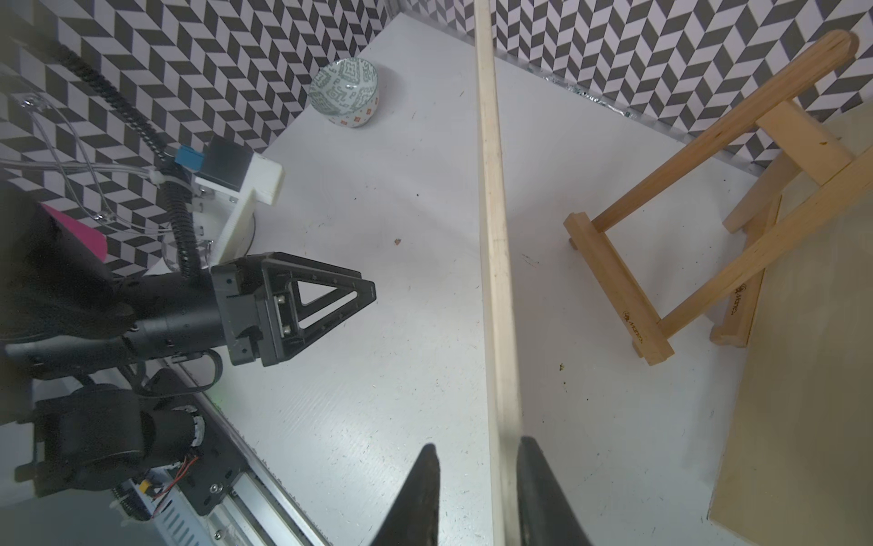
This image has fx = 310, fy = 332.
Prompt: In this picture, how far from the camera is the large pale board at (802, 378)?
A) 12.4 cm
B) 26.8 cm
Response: B

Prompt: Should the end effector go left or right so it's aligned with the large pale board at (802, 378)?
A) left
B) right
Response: B

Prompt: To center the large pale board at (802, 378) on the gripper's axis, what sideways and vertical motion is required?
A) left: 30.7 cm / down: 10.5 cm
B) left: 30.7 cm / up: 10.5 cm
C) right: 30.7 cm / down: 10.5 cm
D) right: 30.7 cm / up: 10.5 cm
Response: C

